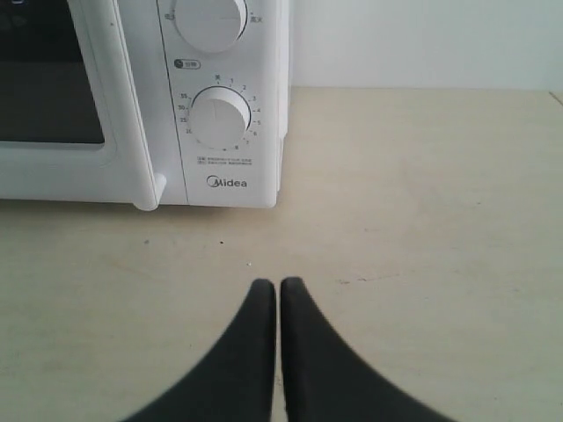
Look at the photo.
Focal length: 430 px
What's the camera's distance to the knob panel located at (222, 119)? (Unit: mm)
328
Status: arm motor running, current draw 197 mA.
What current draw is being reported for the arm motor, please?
197 mA.
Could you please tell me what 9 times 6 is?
It is 54.
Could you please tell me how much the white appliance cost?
Sorry, the photo can't show that.
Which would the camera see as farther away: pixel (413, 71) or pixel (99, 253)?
pixel (413, 71)
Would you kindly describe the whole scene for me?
A white appliance with a dark window and round dials stands at the upper left of a pale tan surface. The rest of the surface is mostly bare, with a few small specks and marks, and there is a pale wall behind it. Two dark, blurry gripper fingers reach in from the bottom edge.
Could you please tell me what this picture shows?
It shows part of a white kitchen appliance with dials standing on a light-coloured surface, with dark gripper fingers in the foreground.
